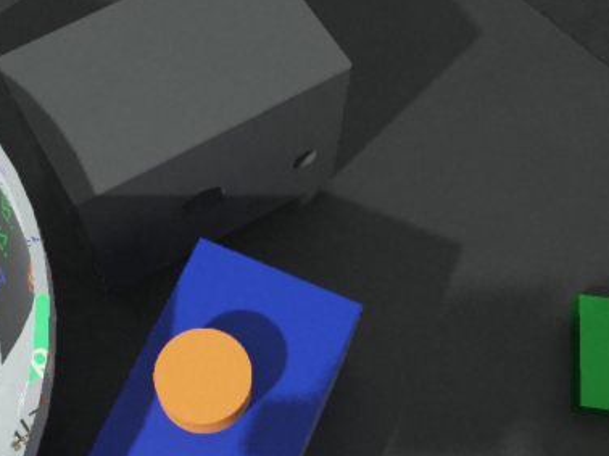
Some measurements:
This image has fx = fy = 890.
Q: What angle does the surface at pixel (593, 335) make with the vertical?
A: 90 deg
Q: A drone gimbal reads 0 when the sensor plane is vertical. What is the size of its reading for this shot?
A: 65 deg
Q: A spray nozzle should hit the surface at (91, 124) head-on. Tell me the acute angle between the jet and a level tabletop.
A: 90 deg
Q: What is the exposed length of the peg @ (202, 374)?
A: 1.0 cm
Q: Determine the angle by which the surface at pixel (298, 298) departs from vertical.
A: 90 deg
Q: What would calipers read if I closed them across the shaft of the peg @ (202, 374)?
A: 2.1 cm
